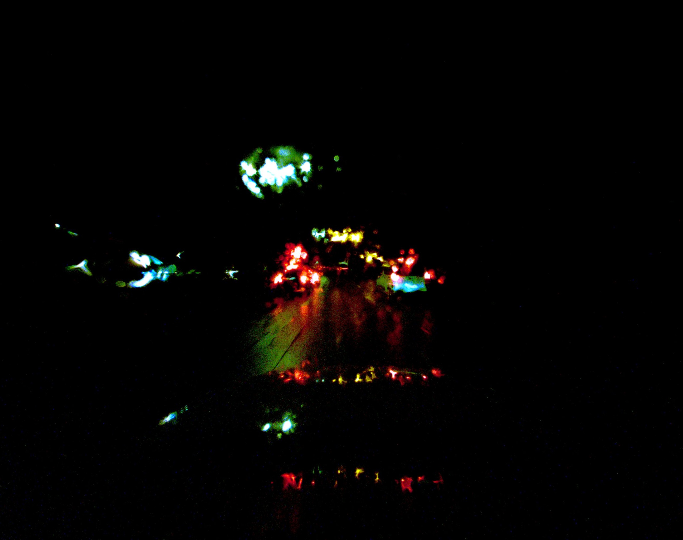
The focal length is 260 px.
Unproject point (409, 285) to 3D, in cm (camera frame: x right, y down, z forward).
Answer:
(272, 74, 1101)

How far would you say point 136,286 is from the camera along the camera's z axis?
19971 millimetres

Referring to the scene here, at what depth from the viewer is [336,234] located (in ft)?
128

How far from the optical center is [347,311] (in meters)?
8.88

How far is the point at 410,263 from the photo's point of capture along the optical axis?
1111 centimetres

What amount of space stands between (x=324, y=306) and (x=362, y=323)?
11.2ft

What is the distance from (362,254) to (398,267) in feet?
199

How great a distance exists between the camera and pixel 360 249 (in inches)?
2766

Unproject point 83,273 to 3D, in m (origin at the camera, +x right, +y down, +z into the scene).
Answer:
(-51.99, 0.93, 50.66)

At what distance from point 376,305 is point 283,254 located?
20952 millimetres

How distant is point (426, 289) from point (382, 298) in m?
1.95

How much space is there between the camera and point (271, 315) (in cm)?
841

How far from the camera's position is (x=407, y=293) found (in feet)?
35.9

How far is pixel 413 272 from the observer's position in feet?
36.4

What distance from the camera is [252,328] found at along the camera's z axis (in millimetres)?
6710

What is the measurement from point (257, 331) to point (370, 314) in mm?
3539

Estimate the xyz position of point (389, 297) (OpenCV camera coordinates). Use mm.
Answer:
(1866, 1257, 11073)
